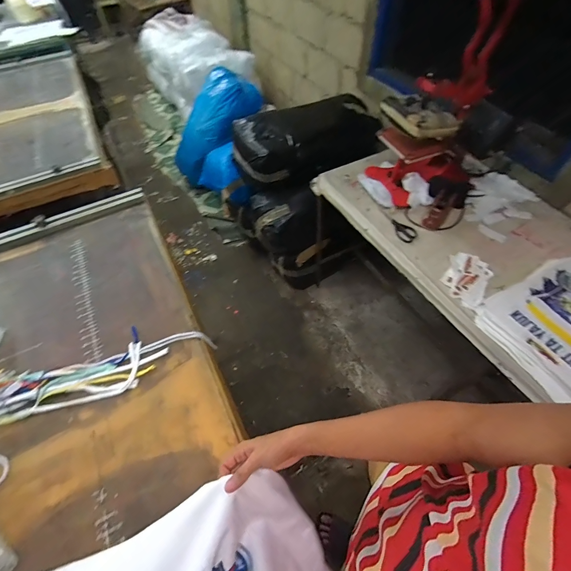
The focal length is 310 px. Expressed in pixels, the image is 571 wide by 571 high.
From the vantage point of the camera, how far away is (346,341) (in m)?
1.623

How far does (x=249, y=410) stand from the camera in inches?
61.44

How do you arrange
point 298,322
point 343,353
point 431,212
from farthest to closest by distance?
point 298,322, point 343,353, point 431,212

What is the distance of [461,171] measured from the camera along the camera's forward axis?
110.4 centimetres

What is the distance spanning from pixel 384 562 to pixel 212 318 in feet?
5.096

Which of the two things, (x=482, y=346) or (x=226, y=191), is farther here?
(x=226, y=191)

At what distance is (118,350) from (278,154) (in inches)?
47.40

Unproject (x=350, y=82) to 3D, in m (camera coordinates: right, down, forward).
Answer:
(0.442, -1.376, 2.121)

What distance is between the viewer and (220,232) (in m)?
2.239

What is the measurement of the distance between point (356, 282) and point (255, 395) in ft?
2.784

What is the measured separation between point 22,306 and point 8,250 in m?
0.266

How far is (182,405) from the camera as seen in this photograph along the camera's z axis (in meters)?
0.720

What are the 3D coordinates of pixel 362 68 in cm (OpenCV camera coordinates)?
(48.4, -137.1, 197.4)

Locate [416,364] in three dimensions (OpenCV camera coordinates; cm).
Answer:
(63.0, 38.0, 150.4)

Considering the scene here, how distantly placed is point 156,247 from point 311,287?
1101mm

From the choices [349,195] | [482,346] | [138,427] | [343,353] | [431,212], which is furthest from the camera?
[343,353]

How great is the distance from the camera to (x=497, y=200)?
3.596ft

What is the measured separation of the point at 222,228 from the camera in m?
2.232

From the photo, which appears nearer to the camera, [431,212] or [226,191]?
[431,212]

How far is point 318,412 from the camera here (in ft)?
5.125

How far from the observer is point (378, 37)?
1.758m

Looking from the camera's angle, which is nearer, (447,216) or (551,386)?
(551,386)

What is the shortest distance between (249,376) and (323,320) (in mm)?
520
